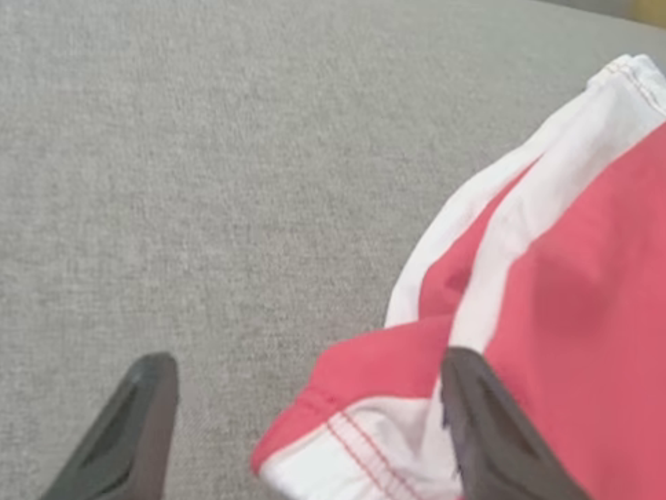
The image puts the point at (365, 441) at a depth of 11.2 centimetres.
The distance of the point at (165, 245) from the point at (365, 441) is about 9.9 centimetres.
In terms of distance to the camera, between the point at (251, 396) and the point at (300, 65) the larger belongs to the point at (300, 65).
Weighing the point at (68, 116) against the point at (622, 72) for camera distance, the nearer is the point at (68, 116).
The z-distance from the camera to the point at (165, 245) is 18.9 centimetres.
